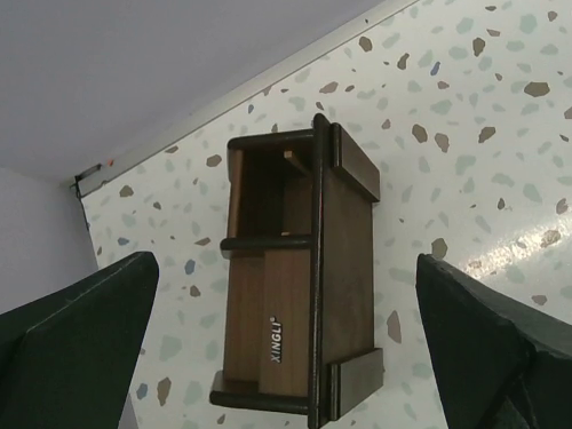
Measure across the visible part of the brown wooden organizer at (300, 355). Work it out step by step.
Real span ≈ 19.0 cm
Edges: (294, 412), (315, 116)
Apparent span = √((315 − 294)² + (412 − 116)²) = 297 px
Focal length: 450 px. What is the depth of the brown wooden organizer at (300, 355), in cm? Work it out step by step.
Distance = focal length × real span / apparent span = 450 × 19.0 / 297 = 28.8 cm
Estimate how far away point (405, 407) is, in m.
0.375
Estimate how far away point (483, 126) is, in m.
0.417
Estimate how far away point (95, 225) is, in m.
0.521
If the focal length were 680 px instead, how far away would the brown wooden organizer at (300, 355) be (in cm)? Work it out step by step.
Distance = focal length × real span / apparent span = 680 × 19.0 / 297 = 43.5 cm
